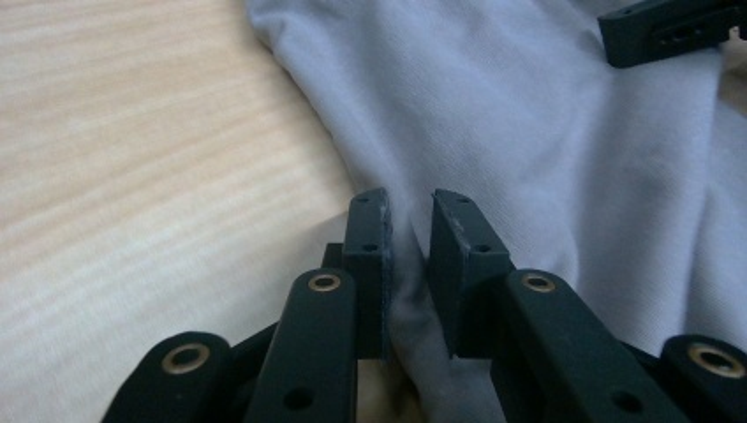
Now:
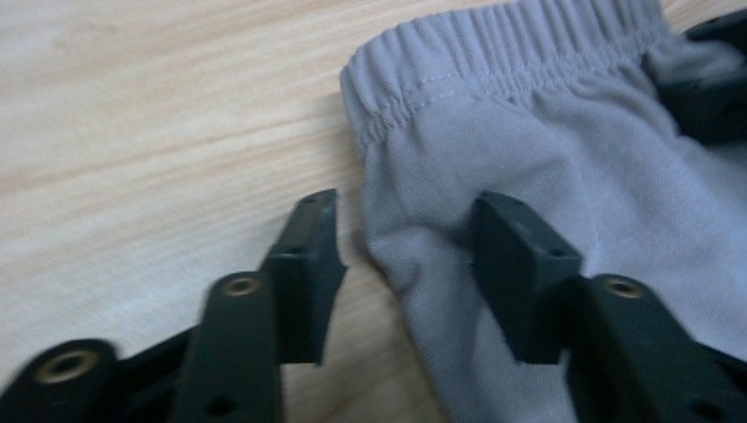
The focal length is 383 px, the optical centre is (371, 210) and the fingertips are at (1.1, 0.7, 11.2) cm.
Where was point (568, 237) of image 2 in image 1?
[395, 8]
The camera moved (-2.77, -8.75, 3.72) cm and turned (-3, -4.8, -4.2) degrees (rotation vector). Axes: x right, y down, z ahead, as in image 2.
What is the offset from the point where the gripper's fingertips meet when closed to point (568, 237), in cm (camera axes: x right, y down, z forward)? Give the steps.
Match in image 1: (395, 8)
Lens distortion: small
With the camera's turn undone = (395, 8) rotated by (3, 4.8, 4.2) degrees = (445, -17)
Shift in y = -17 - 237 = -254 px
Pixels from centre = -17 - 210 = -227 px
Depth = (focal length * move down - pixels from centre * move ahead) / shift = (383 * (-8.75) - (-227) * 3.72) / (-254) = (-3351.25 - (-844.44)) / (-254) = -2506.81 / (-254) = 9.9 cm
Right of the camera = (x - centre x) * depth / focal length = (568 - 371) * 9.9 / 383 = 5.1 cm
Down from the camera = (y - centre y) * depth / focal length = (237 - 210) * 9.9 / 383 = 0.7 cm
Offset = (right, down, depth) - fingertips = (5.1, 0.7, 9.9) - (1.1, 0.7, 11.2) = (4.0, 0.0, -1.3) cm
Would closing now pinch that exact spot? maybe
